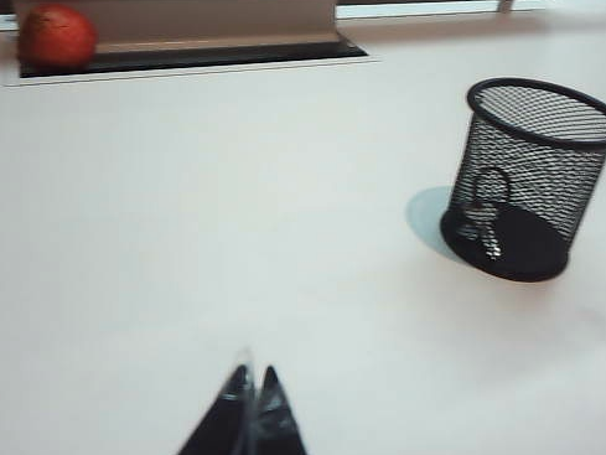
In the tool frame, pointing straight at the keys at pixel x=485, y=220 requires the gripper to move down.
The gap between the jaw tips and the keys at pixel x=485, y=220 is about 27.5 centimeters.
